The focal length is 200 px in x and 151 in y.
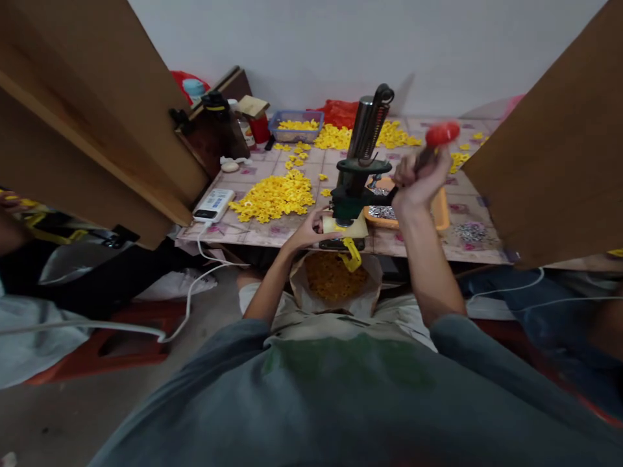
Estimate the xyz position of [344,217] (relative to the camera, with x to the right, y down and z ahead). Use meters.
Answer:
(0.069, -0.046, 0.428)

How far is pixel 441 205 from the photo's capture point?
0.526 meters

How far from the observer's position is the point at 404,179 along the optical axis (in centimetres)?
31.3

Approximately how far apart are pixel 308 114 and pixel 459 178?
0.720 meters

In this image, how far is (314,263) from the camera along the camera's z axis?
1.006 meters

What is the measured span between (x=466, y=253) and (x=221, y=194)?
28.20 inches

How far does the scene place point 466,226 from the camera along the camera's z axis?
57.0cm

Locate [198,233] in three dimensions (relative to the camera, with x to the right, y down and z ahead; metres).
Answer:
(-0.308, 0.000, 0.555)

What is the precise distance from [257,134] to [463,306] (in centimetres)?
93.1

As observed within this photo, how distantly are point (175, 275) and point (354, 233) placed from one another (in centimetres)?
95.9

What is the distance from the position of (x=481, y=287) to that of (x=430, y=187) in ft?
2.395

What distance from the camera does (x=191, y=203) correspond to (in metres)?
0.627

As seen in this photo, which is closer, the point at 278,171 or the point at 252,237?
the point at 252,237

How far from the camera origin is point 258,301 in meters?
0.430

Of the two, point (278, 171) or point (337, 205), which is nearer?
point (337, 205)

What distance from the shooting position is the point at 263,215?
575 millimetres

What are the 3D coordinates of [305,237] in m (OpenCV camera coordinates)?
(-0.015, 0.012, 0.468)

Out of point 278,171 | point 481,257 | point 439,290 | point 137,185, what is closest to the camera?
point 439,290

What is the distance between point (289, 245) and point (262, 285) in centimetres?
13.0

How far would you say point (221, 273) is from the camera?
4.064ft

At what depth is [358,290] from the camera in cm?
92.5

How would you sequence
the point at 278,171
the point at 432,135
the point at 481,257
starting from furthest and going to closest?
1. the point at 278,171
2. the point at 481,257
3. the point at 432,135

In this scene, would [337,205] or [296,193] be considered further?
[296,193]
